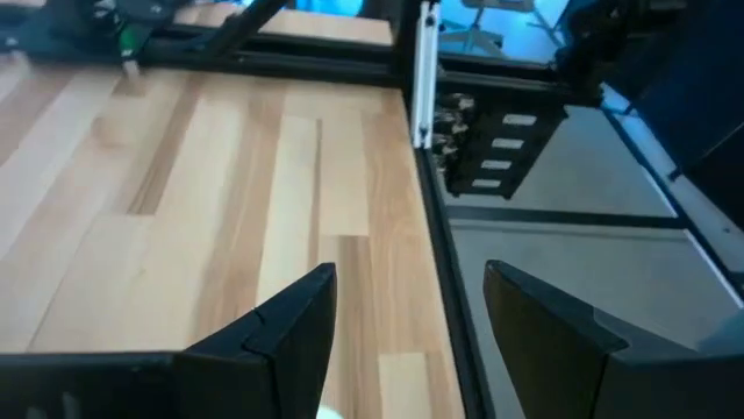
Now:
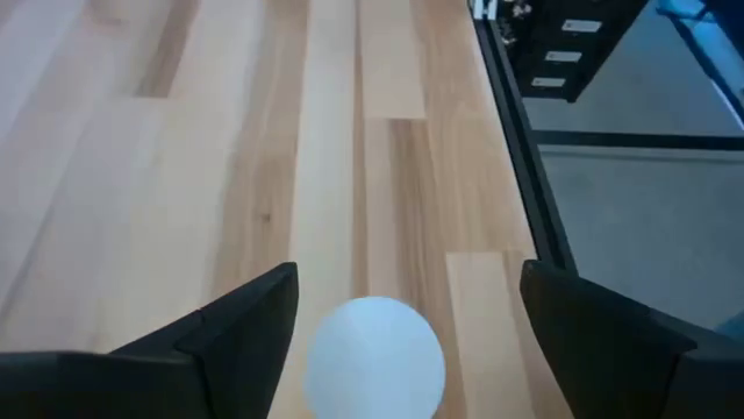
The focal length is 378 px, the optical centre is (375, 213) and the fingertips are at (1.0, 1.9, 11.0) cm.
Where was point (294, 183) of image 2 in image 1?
[257, 294]
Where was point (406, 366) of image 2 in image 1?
out of view
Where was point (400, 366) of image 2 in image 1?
out of view
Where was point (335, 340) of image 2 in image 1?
out of view
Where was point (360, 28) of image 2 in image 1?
[321, 154]
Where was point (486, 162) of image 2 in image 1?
[416, 272]
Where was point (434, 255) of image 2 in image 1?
[369, 357]
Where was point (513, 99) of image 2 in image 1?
[440, 218]
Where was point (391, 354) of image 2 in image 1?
out of view
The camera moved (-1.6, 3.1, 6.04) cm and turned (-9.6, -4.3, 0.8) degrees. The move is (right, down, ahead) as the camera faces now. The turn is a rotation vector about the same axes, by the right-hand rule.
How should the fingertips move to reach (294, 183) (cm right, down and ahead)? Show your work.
In image 1: (257, 294)
Lens distortion: small
Without the rotation = (257, 294) rotated by (9.6, 4.3, -0.8) degrees = (290, 230)
Parallax in y = 230 - 183 = 47 px
Pixels from centre = 230 - 213 = 17 px
Depth = (focal length · move down - pixels from centre · move ahead) / parallax = (378 · 3.1 - 17 · 6.04) / 47 = (1171.8 - 102.68) / 47 = 1069.12 / 47 = 22.7 cm
Right of the camera = (x - centre x) · depth / focal length = (294 - 375) · 22.7 / 378 = -4.9 cm
Down from the camera = (y - centre y) · depth / focal length = (183 - 213) · 22.7 / 378 = -1.8 cm
From the fingertips = (right, down, depth) - fingertips = (-4.9, -1.8, 22.7) - (1.0, 1.9, 11.0) = (-5.9, -3.7, 11.7) cm
Between the fingers? no
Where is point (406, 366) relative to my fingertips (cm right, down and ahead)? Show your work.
In image 1: out of view, so can't triangulate
Estimated depth ≈ 11.9 cm
Right of the camera = (x - centre x) · depth / focal length = (406 - 375) · 11.9 / 378 = 1.0 cm
Down from the camera = (y - centre y) · depth / focal length = (366 - 213) · 11.9 / 378 = 4.8 cm
From the fingertips = (right, down, depth) - fingertips = (1.0, 4.8, 11.9) - (1.0, 1.9, 11.0) = (0.0, 2.9, 0.9) cm
Between the fingers? no
